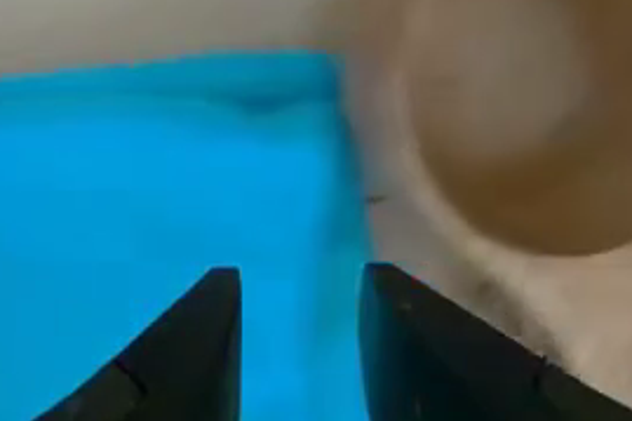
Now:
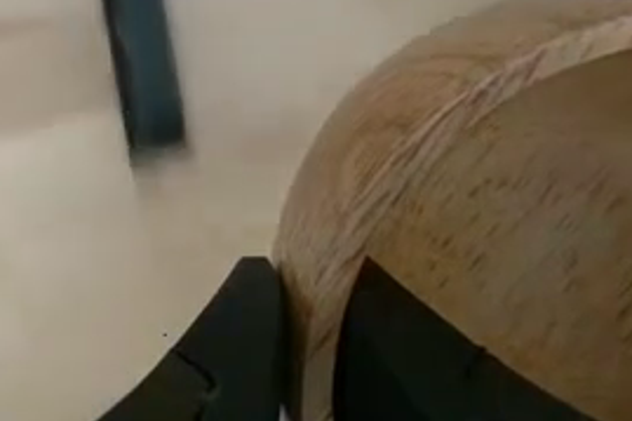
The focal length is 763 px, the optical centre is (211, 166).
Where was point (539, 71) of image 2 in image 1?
moved
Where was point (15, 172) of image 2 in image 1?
out of view
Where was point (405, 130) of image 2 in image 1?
moved
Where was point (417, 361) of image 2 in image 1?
on the gripper
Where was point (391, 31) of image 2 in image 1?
out of view
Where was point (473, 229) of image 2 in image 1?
moved
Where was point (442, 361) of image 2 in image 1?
on the gripper
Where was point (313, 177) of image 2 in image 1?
moved
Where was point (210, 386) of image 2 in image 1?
on the gripper
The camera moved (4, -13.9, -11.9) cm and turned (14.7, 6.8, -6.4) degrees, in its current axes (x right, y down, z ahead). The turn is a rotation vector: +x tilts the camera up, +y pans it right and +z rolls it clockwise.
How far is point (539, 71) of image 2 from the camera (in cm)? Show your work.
Match in image 1: it moved, so can't triangulate
Estimated depth ≈ 8.4 cm
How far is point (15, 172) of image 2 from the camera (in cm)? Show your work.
Match in image 1: out of view, so can't triangulate
Estimated depth ≈ 35.0 cm
